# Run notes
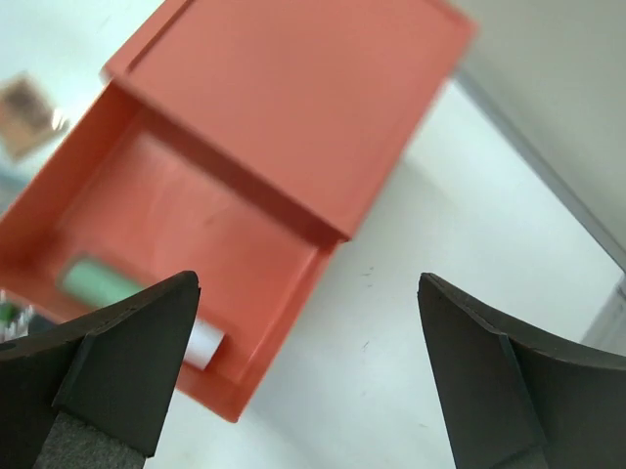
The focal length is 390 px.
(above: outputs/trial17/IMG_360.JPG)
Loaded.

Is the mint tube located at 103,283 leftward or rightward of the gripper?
Left.
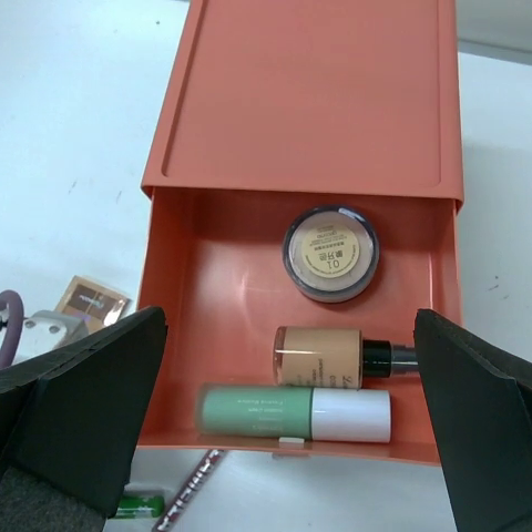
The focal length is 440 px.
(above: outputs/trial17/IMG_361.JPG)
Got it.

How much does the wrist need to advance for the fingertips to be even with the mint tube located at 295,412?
About 14 mm.
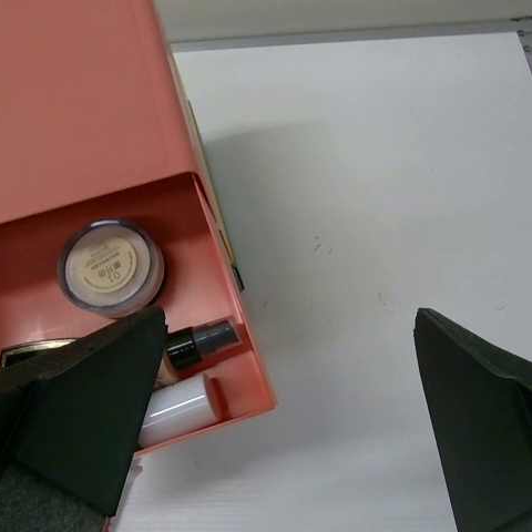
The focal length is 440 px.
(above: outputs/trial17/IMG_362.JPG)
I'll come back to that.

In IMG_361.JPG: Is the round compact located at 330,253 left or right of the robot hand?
Right.
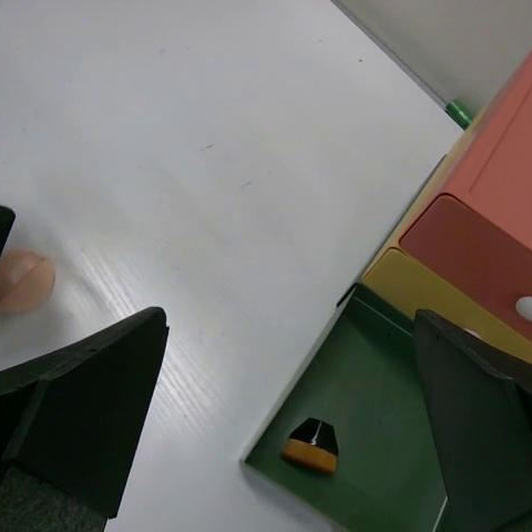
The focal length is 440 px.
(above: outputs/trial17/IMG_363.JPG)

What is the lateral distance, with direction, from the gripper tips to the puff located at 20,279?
244 mm to the left.
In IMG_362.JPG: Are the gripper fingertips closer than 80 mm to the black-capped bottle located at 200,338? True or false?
False.
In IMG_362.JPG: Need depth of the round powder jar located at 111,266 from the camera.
About 274 mm.
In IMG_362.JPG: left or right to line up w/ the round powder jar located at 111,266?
Left.
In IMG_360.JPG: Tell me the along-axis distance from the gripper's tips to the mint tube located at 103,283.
About 58 mm.
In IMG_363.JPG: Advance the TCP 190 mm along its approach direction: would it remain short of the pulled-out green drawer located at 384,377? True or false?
False.
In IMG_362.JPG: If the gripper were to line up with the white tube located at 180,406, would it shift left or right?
Left.
